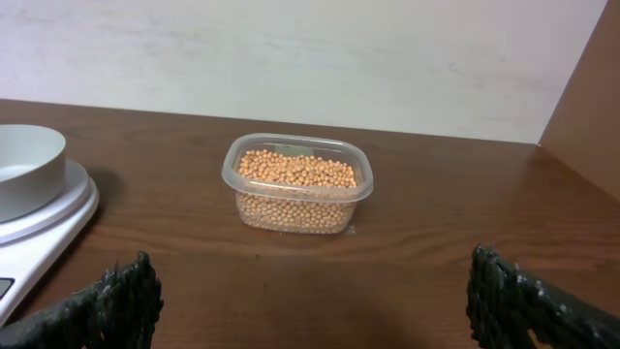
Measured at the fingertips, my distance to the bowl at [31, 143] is 14.3 in.
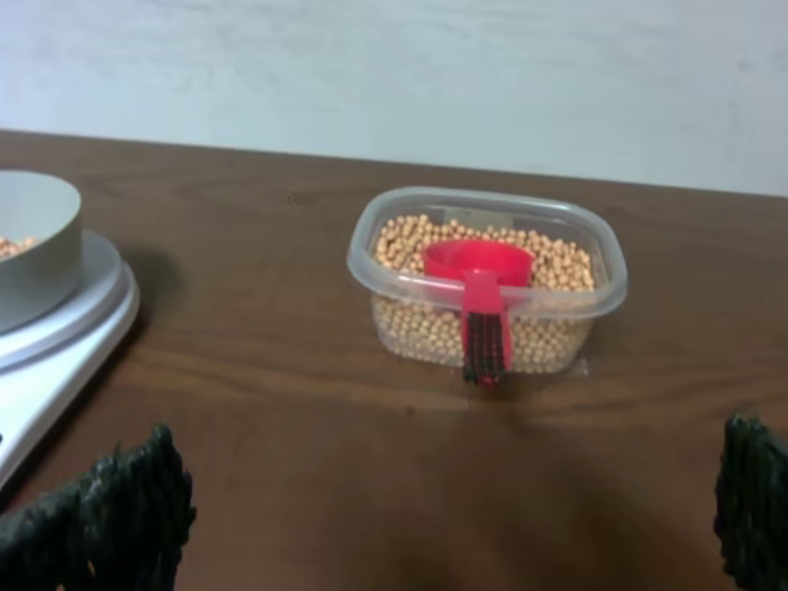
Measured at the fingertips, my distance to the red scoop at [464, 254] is 9.7 in.
